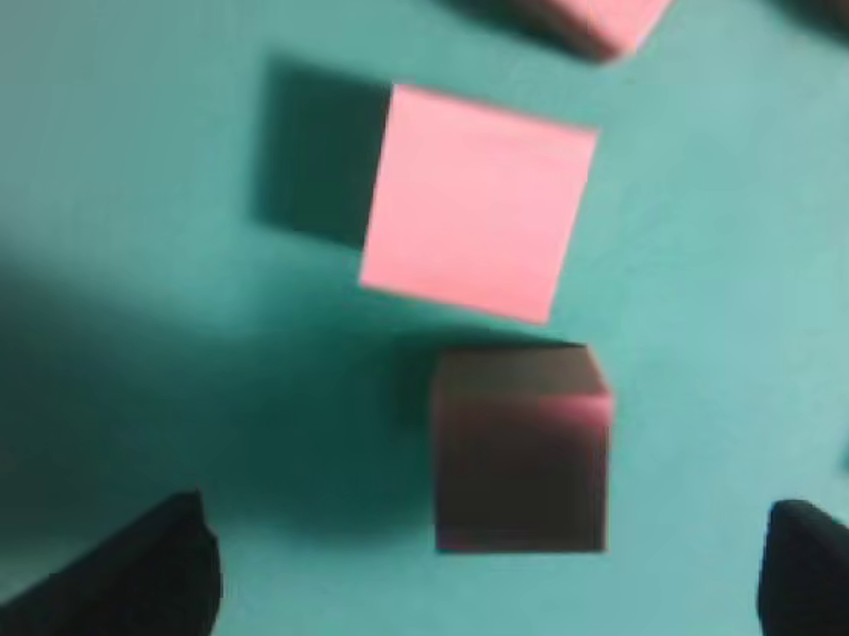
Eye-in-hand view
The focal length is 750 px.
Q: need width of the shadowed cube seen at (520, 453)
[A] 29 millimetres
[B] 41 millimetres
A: [A]
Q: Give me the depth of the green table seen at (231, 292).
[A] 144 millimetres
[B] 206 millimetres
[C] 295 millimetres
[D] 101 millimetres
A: [A]
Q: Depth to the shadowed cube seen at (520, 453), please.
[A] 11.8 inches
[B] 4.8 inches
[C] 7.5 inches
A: [B]
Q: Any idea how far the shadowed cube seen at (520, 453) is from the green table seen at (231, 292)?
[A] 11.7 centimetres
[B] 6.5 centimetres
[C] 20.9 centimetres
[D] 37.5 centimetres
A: [B]
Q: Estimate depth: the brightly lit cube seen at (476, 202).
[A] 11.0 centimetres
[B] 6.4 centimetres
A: [A]
